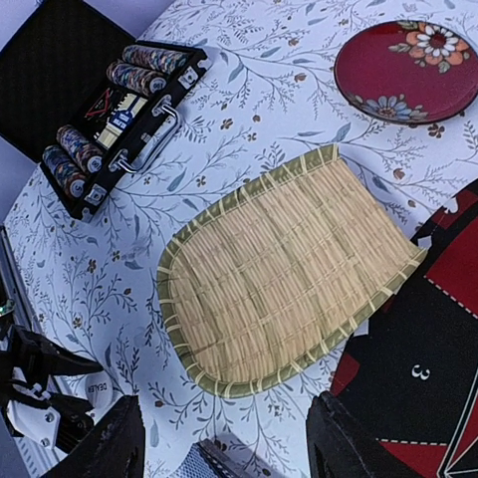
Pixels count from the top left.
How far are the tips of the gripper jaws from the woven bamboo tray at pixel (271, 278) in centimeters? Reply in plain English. roughly 20.1 centimeters
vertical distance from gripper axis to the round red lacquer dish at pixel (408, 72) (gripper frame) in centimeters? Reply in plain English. Nudge it 12.0 centimeters up.
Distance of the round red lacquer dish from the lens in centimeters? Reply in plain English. Its depth is about 28.5 centimeters.
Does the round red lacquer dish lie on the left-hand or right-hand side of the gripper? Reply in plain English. For the round red lacquer dish, it's right.
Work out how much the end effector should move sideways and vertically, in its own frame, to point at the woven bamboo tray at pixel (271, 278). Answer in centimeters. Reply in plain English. Go 4.3 centimeters right and 6.8 centimeters down.
